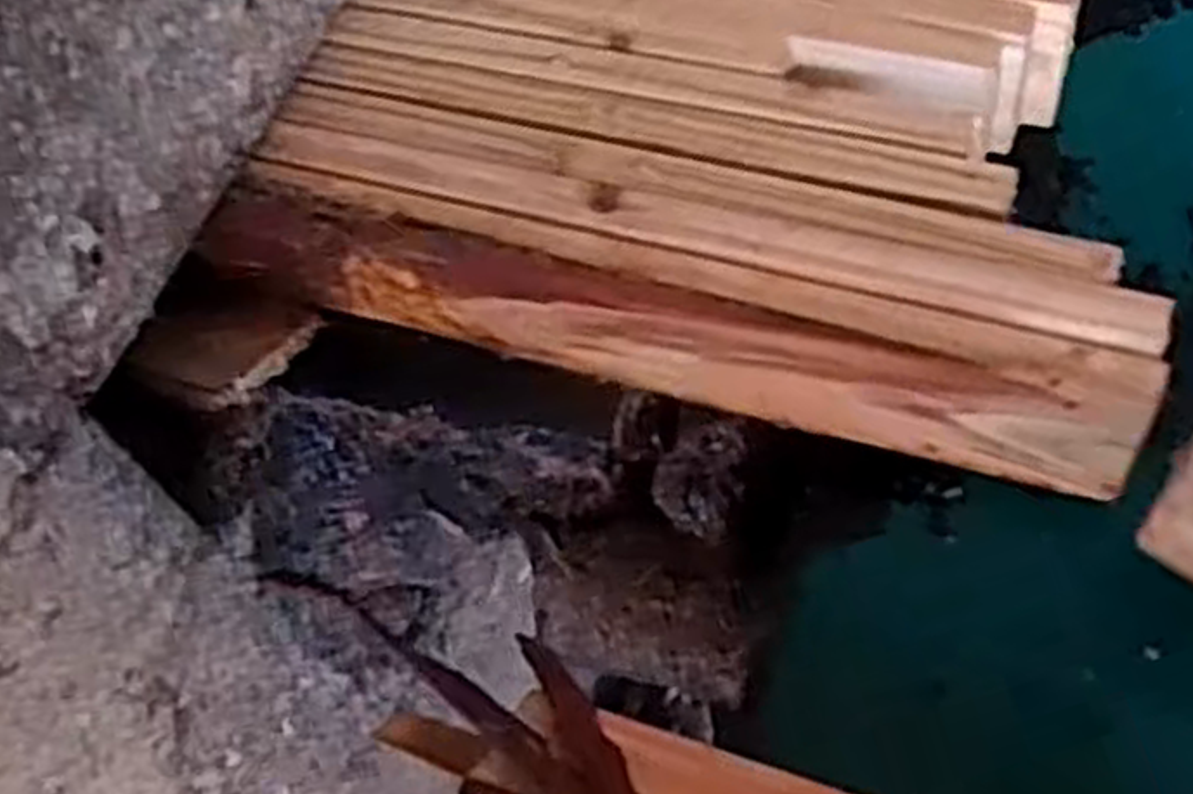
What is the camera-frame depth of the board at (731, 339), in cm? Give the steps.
Edge pixels: (198, 241), (1142, 443)
Physical size parallel to the image plane: about 37.9 cm
Size in pixels = sqrt((1142 - 198)^2 + (443 - 241)^2) = 965 px
Focal length: about 1320 px
Distance from the camera = focal length * physical size / size in pixels = 1320 * 37.9 / 965 = 51.8 cm
